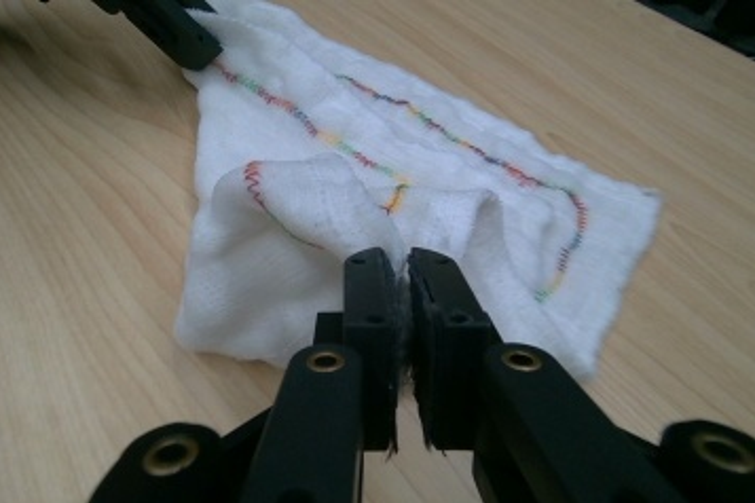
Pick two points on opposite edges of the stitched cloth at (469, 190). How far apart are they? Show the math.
Actual size ≈ 22.0 cm
Opposite edges: (197, 179), (658, 199)
Size in the image = √((658 - 197)² + (199 - 179)²) = 461 px
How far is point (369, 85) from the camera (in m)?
0.253
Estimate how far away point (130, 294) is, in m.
0.175
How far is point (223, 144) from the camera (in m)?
0.210
